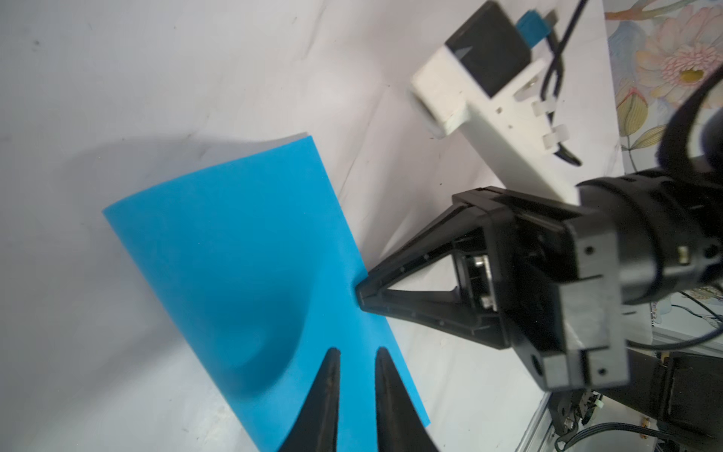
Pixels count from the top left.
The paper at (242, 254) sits 11.4 centimeters from the camera.
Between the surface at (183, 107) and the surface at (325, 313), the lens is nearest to the surface at (183, 107).
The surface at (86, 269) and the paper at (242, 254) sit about 5.2 centimeters from each other.
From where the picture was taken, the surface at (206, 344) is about 10.8 centimeters away.
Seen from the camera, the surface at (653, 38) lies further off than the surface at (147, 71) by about 27.1 centimeters.
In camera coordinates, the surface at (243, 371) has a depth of 11.5 centimeters.
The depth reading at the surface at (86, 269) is 9.3 centimeters.
